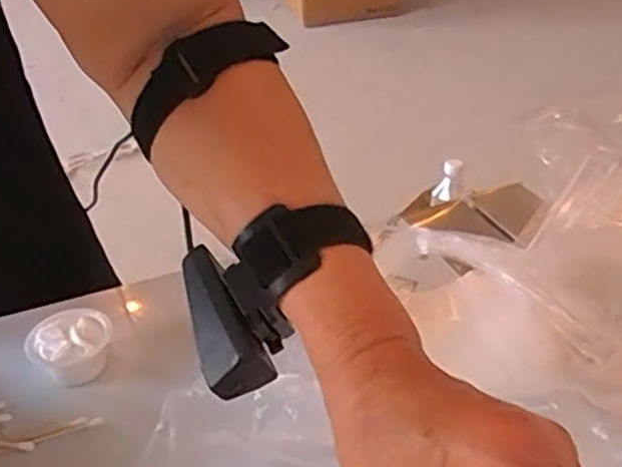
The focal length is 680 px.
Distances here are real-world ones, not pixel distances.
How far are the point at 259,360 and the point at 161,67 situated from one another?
0.14 metres

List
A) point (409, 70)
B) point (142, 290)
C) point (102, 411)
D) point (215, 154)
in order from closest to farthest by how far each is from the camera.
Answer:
point (215, 154), point (102, 411), point (142, 290), point (409, 70)

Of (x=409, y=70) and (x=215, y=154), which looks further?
(x=409, y=70)

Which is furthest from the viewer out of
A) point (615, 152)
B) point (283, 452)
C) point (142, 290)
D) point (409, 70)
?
point (409, 70)

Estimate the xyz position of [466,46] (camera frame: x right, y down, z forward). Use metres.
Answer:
(0.534, -0.643, 2.357)

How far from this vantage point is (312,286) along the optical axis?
0.28 m

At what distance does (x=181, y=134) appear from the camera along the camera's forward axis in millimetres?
319

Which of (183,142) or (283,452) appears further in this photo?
(283,452)

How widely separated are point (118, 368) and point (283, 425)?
0.513 feet

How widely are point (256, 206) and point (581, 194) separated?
0.35 meters

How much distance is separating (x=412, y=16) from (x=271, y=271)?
224.1cm

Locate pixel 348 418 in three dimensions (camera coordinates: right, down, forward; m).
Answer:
(0.014, 0.069, 0.255)

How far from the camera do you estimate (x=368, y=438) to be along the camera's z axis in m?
0.24

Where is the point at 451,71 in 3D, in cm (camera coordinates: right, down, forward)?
(48.2, -55.7, 235.4)

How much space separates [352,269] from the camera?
289 mm

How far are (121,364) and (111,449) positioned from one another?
2.77 inches

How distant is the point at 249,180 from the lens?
303 mm

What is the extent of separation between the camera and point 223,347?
0.31 m

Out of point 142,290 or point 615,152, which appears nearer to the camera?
point 142,290

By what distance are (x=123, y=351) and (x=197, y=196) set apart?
0.19 metres

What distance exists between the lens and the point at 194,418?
0.36m

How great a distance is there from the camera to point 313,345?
28.0 cm

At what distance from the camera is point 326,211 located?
30.2cm
